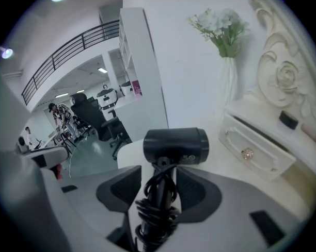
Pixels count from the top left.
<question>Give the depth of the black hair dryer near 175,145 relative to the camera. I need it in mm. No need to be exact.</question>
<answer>133 mm</answer>
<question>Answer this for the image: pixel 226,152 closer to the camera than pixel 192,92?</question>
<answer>Yep</answer>
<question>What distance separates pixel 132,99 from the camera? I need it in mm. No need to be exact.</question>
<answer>1015 mm</answer>
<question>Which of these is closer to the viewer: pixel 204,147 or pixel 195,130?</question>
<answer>Pixel 204,147</answer>
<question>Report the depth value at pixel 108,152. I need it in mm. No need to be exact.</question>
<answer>1402 mm</answer>
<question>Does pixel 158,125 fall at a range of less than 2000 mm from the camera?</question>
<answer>Yep</answer>
